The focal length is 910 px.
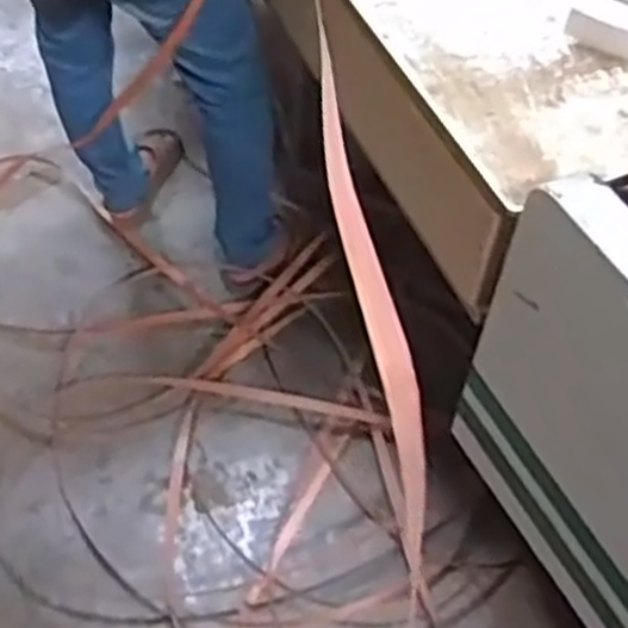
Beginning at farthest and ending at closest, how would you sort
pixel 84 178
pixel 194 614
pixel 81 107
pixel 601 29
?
pixel 84 178, pixel 81 107, pixel 194 614, pixel 601 29

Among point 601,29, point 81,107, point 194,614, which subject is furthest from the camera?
point 81,107

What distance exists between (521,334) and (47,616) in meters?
0.89

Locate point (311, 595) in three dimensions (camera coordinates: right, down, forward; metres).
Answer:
(-0.007, 0.430, 1.448)

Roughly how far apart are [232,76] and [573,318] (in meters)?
0.82

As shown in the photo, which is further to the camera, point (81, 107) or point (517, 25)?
point (81, 107)

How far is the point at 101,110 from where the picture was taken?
1.59 m

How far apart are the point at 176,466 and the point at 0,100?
3.635 ft

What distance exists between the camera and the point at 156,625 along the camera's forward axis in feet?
4.63

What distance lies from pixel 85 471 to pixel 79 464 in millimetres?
18

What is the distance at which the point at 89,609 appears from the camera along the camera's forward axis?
1.43 m

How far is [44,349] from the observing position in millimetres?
1646

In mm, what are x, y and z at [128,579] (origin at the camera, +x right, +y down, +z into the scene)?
(-294, 415, 1447)

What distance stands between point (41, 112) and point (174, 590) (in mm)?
1241

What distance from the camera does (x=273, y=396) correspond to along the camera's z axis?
1.65 m

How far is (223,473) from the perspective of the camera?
157.6 centimetres

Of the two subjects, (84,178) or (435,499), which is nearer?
(435,499)

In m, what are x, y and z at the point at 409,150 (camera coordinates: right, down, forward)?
(0.106, -0.183, 1.015)

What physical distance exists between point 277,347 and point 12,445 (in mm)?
500

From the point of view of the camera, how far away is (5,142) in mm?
2079

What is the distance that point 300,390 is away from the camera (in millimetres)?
1687

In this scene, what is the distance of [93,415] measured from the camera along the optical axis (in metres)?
1.59

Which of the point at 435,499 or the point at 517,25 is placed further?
the point at 435,499
